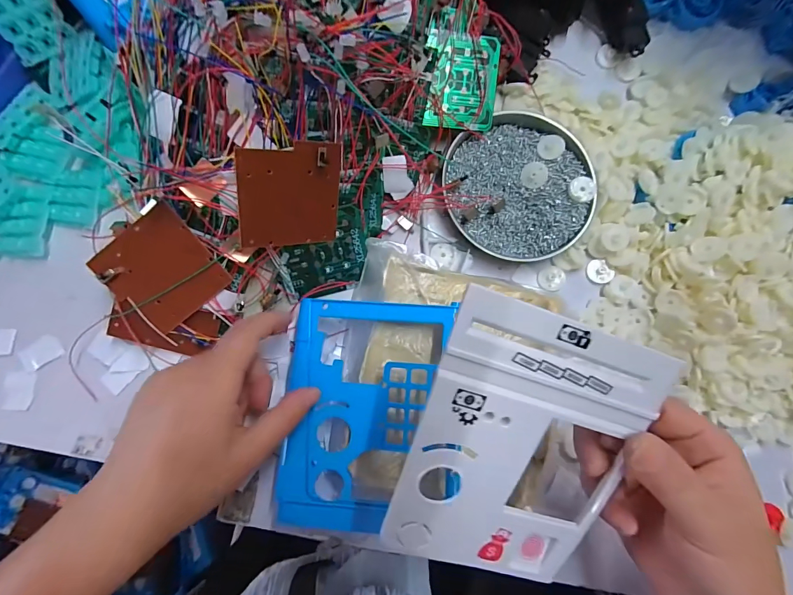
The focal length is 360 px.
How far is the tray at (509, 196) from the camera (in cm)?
32.9
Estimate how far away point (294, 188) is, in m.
0.258
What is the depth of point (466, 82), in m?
0.308
